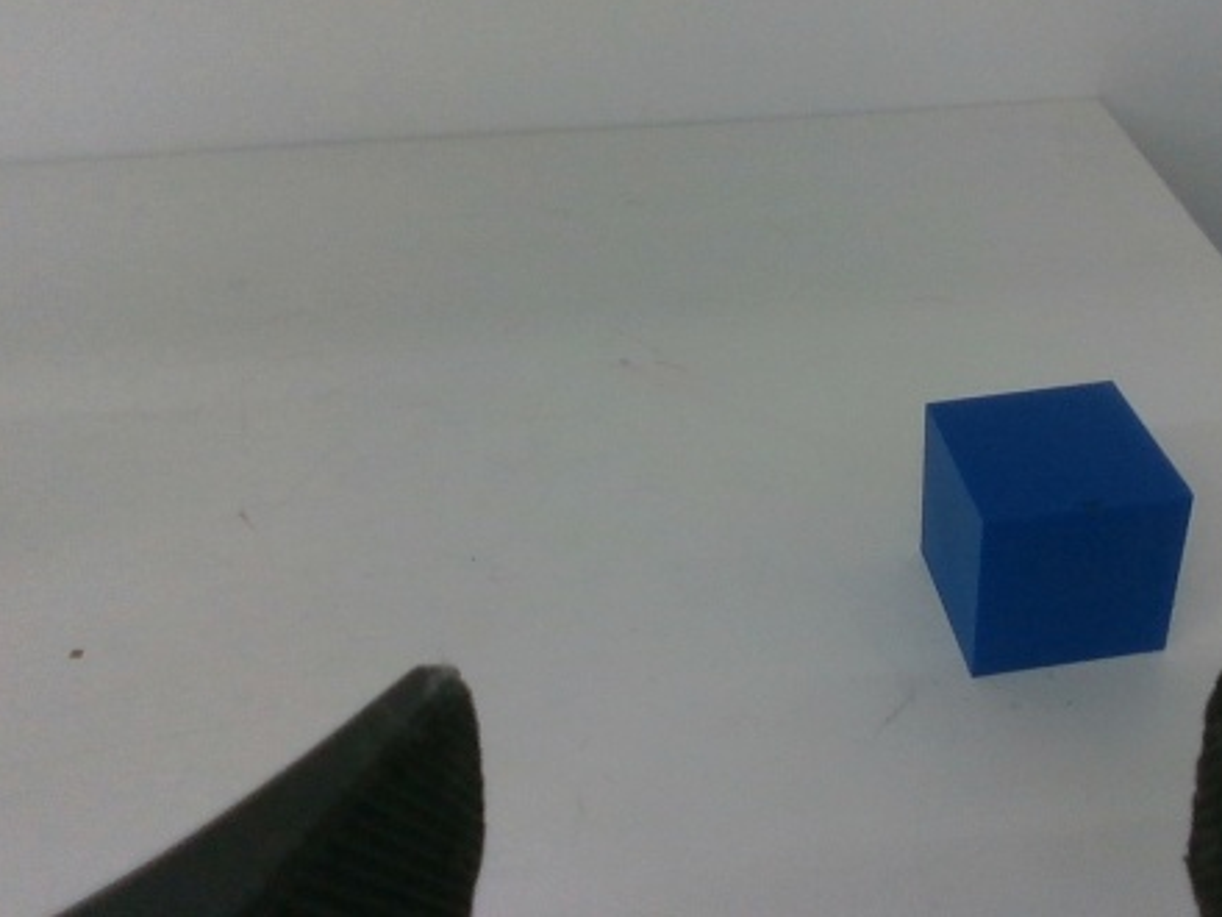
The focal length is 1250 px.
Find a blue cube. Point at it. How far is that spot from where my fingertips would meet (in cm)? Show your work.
Where the fingertips would meet: pixel (845, 749), depth ≈ 11.9 cm
Blue cube: pixel (1059, 526), depth ≈ 28.9 cm
Ahead = object depth − fingertip depth = 28.9 − 11.9 = 17.0 cm
Right of the fingertips ≈ 5.9 cm
Down from the fingertips ≈ -0.6 cm
Total distance = √(ahead² + right² + down²) = √(17.0² + 5.9² + (-0.6)²) = 18.0 cm
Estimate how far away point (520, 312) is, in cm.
47.1
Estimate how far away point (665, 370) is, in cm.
43.4
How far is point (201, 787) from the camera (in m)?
0.294
